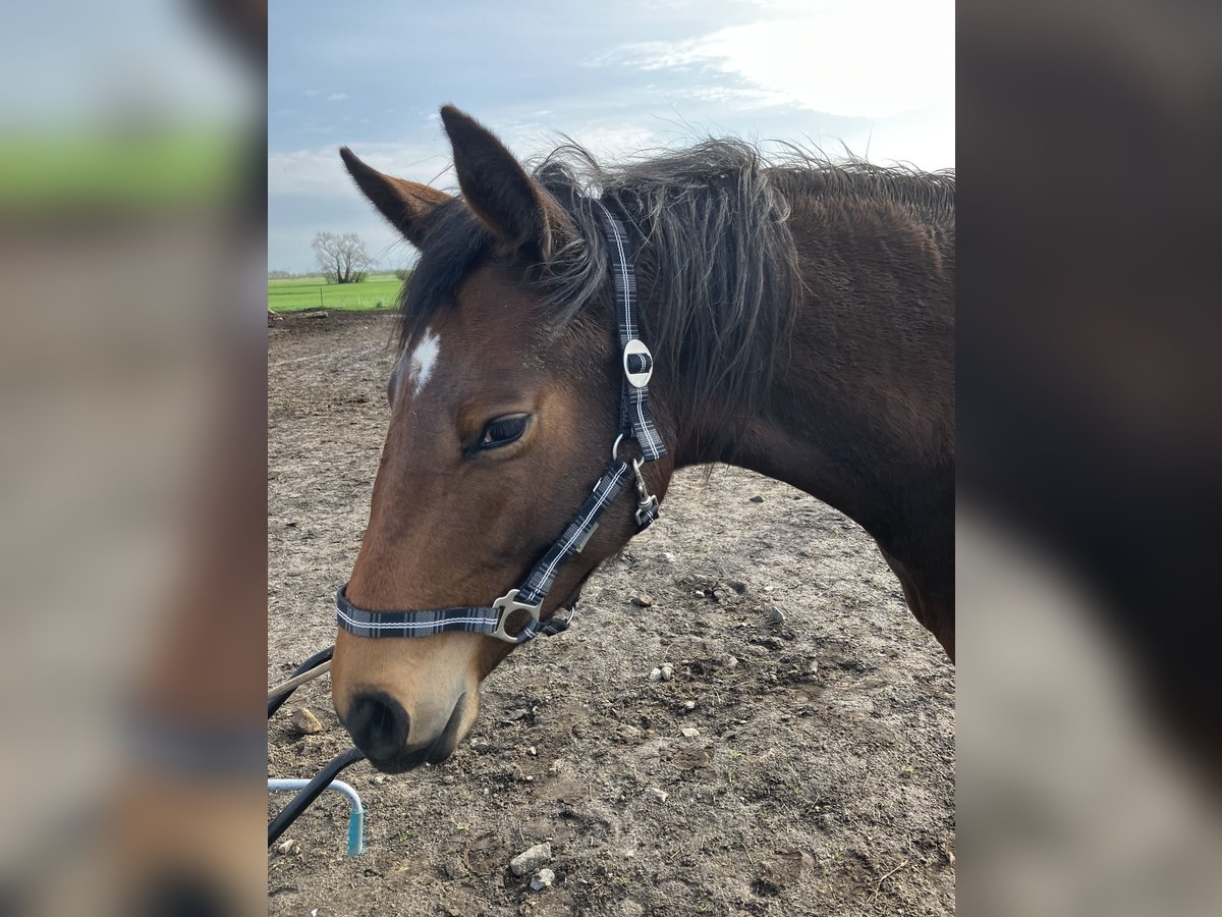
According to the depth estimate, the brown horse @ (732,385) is 92.3 centimeters from the camera.
